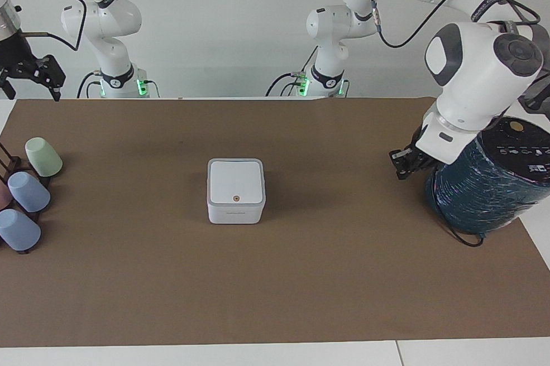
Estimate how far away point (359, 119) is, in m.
1.19
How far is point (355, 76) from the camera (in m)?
2.01
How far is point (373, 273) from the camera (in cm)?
88.1
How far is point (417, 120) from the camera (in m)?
1.20
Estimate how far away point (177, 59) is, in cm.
185.8
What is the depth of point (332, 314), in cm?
82.0
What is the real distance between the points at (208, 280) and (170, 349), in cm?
17.5
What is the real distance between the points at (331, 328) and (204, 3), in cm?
144.3
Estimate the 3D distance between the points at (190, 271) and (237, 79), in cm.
137.5
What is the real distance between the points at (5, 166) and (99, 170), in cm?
27.2
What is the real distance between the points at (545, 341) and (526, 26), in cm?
73.2
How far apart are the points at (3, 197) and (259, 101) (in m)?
0.85
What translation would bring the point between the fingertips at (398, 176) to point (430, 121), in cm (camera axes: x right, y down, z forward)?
-4.2, -9.9, -19.3
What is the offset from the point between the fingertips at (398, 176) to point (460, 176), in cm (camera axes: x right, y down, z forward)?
20.4, 0.4, 9.1
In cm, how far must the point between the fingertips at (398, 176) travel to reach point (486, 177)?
22.5
